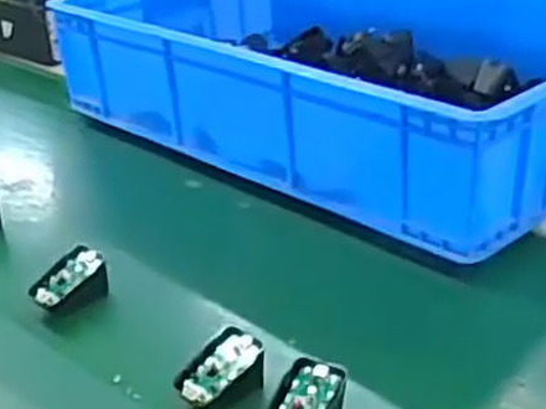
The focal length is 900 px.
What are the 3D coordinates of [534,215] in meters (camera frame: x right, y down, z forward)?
(0.244, 0.010, 0.846)

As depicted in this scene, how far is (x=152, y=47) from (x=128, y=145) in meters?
0.160

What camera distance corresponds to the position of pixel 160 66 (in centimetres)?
102.3

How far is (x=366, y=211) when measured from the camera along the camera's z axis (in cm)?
86.0

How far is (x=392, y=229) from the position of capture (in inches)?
32.94

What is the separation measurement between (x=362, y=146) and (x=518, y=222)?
6.14 inches

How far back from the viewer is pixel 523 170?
797mm

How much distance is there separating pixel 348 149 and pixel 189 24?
535 millimetres

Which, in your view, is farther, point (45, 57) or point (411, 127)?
point (45, 57)

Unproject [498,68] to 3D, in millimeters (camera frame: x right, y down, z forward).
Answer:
(264, -159, 1076)

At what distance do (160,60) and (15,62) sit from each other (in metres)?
0.517

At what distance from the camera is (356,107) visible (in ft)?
2.672

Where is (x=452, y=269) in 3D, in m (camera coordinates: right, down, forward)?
(0.175, 0.064, 0.878)

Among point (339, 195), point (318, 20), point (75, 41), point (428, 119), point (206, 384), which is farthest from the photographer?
point (318, 20)

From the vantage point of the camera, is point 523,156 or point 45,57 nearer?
point 523,156

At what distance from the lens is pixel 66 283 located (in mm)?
793

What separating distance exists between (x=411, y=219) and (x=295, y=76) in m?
0.177

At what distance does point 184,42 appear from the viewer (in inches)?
38.39

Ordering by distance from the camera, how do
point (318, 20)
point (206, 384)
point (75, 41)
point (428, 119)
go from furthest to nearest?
1. point (318, 20)
2. point (75, 41)
3. point (428, 119)
4. point (206, 384)

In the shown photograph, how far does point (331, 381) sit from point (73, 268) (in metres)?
0.287

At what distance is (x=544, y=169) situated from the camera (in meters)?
0.826

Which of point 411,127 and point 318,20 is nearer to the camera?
point 411,127

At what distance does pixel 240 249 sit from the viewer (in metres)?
0.952
